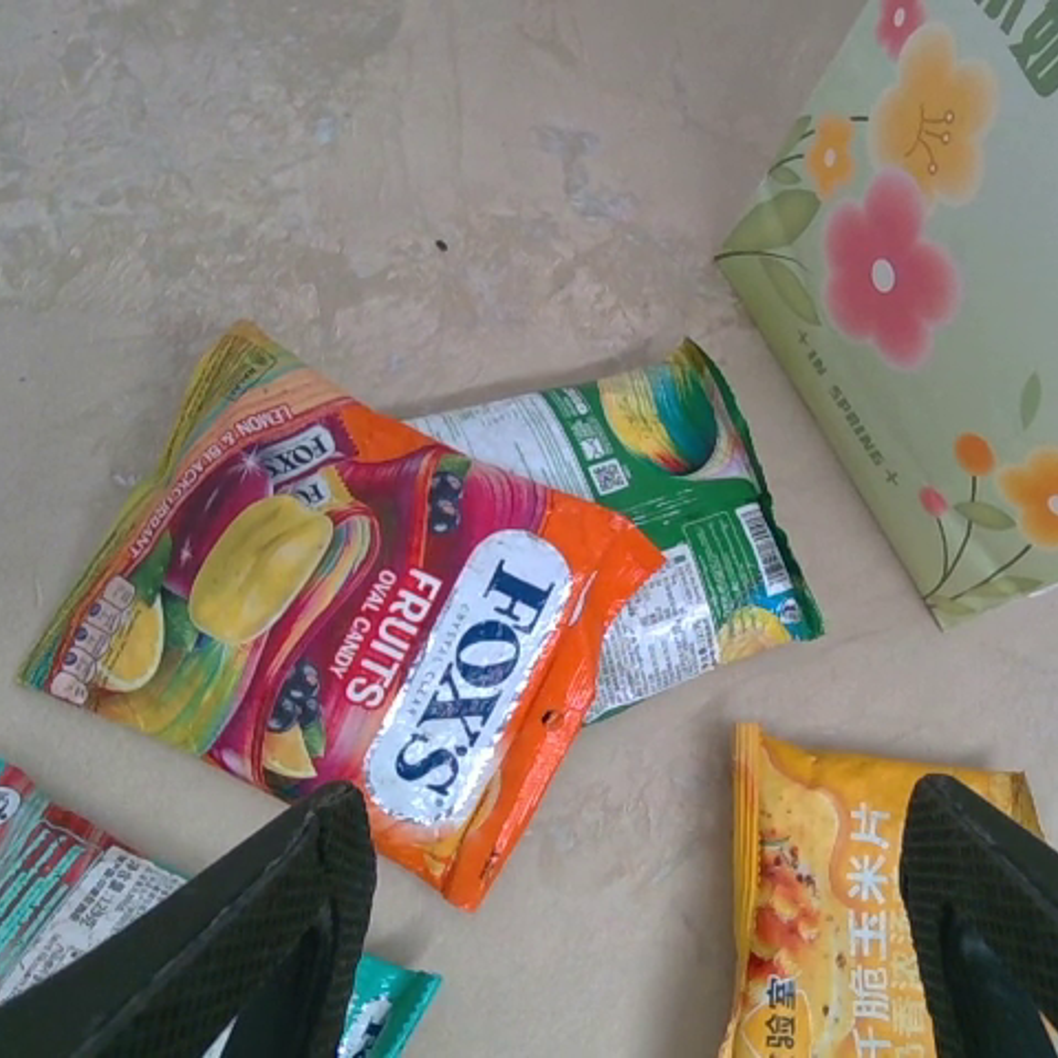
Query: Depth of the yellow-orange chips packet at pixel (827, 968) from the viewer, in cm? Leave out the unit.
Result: 29.0
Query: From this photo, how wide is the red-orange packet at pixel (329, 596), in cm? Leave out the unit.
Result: 16.2
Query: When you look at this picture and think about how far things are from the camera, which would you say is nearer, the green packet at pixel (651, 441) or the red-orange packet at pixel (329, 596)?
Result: red-orange packet
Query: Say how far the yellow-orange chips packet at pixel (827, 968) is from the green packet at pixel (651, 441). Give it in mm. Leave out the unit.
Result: 195
